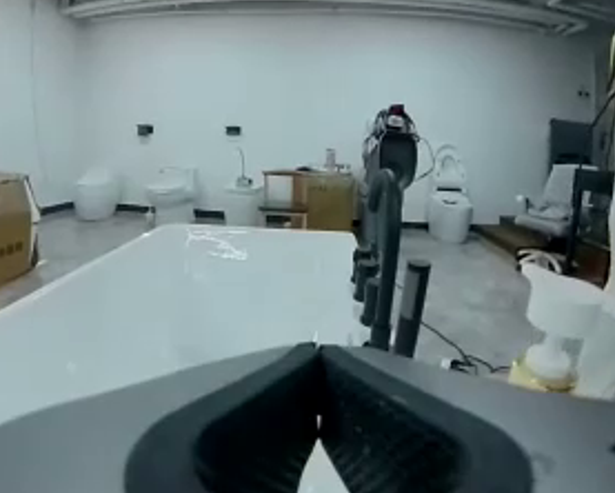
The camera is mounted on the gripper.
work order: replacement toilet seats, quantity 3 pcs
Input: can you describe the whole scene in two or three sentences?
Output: it's a plain room with white walls and a grey floor, where several toilets are lined up along the back. a large shiny white tub fills much of the foreground, with black pipe-like fittings on its right side. there are also cardboard boxes, a chair on the right, and the dark jaws of a gripper at the bottom.
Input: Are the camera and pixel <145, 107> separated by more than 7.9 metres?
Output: no
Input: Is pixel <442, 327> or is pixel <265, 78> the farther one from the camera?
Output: pixel <265, 78>
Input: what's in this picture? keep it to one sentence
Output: a dark gripper points toward a big glossy white tub with a black curved pipe beside it, in a room with several toilets along the back wall.
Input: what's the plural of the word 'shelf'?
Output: it's 'shelves'
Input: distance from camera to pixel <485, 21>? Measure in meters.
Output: 3.16 metres
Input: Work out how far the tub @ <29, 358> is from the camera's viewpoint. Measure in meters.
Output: 0.57 metres
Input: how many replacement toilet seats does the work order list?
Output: the work order lists 3 pcs.
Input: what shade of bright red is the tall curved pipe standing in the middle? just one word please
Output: black
